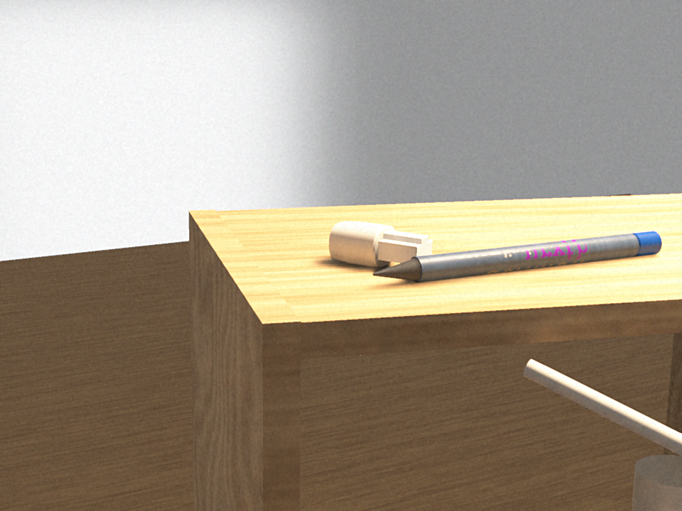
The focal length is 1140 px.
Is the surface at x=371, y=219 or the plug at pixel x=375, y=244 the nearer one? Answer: the plug at pixel x=375, y=244
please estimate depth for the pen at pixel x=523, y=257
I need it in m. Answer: 0.389 metres
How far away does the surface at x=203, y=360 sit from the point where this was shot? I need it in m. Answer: 0.459 metres
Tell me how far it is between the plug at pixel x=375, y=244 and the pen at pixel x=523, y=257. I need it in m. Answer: 0.051 metres
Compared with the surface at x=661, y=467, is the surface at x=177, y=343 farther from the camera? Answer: yep
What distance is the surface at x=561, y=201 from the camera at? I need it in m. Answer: 0.519 metres
